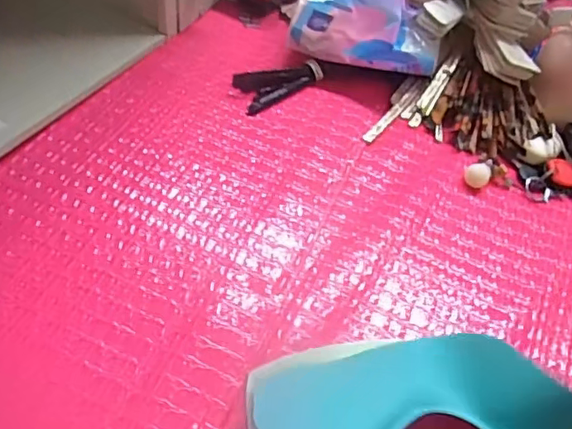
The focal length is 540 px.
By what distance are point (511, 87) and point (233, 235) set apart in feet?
1.045

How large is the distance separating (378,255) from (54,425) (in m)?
0.261

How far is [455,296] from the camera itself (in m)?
0.425

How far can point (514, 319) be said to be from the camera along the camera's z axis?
1.369 feet

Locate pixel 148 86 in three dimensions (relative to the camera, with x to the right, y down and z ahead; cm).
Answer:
(-13.8, -12.8, 53.7)

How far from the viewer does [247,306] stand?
0.392m

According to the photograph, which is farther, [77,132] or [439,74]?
[439,74]

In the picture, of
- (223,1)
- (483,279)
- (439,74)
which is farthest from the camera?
(223,1)

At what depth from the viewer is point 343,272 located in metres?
0.421

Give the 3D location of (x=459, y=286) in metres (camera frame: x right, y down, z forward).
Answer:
(0.136, 0.057, 0.431)

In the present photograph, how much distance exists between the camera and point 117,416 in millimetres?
334

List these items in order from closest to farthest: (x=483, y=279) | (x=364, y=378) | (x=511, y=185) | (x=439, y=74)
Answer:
(x=364, y=378)
(x=483, y=279)
(x=511, y=185)
(x=439, y=74)

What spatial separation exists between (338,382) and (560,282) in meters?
0.223

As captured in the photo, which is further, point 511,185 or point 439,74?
point 439,74

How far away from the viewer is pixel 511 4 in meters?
0.528

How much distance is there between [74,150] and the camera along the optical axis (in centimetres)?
47.0

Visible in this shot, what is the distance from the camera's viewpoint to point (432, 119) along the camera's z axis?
21.43 inches

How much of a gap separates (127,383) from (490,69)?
429 millimetres

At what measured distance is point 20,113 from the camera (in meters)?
0.475

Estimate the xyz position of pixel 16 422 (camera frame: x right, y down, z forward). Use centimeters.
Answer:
(-16.7, 12.9, 33.0)

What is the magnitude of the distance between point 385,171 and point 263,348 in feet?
0.696

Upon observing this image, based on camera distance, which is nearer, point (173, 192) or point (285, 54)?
point (173, 192)

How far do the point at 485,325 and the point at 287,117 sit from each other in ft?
0.850
